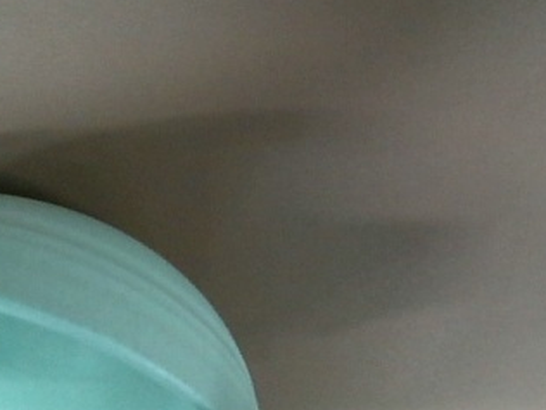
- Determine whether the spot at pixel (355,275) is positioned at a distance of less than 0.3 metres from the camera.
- yes
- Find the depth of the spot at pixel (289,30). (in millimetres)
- about 144 millimetres
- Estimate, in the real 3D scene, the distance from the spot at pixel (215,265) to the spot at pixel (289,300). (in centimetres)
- about 2.5 centimetres
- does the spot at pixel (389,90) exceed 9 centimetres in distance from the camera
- yes
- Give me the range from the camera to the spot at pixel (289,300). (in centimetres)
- about 19.2 centimetres
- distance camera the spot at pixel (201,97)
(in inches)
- about 6.1 inches
